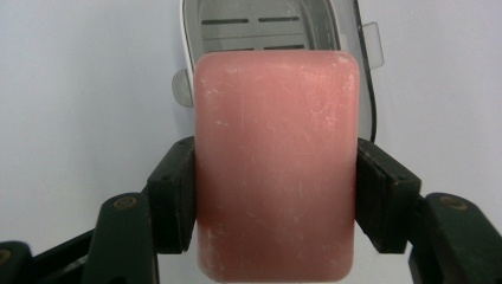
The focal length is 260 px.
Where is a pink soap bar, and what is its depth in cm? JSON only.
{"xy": [276, 97], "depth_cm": 7.1}
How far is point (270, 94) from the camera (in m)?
0.071
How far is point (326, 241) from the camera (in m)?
0.076
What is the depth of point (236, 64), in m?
0.071
